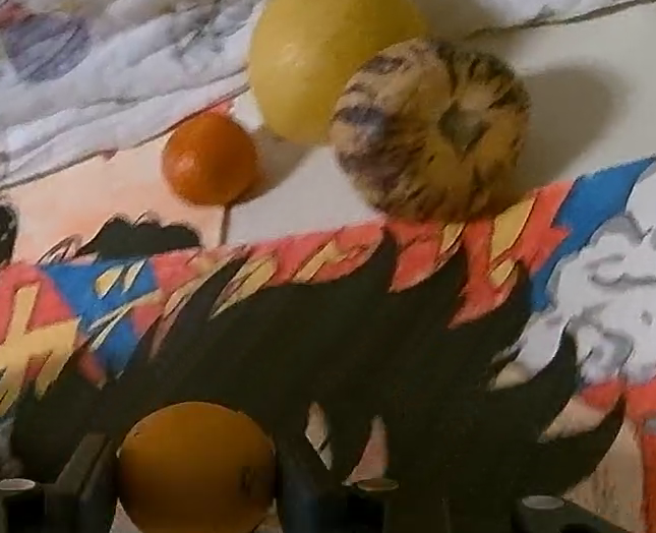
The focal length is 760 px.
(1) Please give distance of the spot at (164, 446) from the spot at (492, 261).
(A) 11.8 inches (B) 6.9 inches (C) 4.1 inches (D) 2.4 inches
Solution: C
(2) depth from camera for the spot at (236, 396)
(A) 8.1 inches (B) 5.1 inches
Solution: A
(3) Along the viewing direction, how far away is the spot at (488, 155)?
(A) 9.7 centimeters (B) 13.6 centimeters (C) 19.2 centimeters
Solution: C
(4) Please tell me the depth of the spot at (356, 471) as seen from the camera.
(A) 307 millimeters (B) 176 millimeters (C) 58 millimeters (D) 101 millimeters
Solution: B
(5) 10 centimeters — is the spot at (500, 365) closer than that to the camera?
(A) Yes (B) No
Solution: B
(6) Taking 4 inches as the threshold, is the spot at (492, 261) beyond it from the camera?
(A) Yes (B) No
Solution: A
